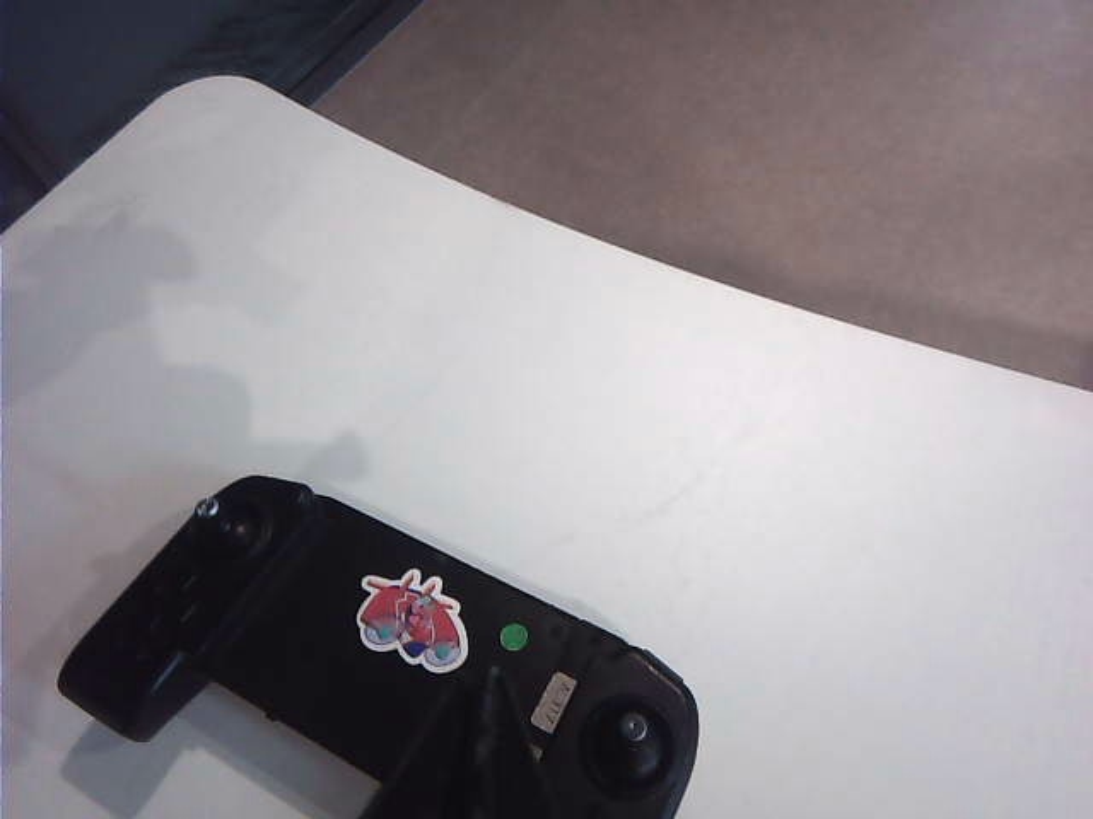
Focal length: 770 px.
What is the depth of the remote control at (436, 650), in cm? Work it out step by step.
True size ≈ 21.3 cm
Edges: (121, 594), (692, 697)
Apparent size = √((692 - 121)² + (697 - 594)²) = 580 px
Distance = focal length · true size / apparent size = 770 · 21.3 / 580 = 28.3 cm
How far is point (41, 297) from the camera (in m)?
0.433
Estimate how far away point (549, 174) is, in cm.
157.7
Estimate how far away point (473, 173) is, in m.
1.603
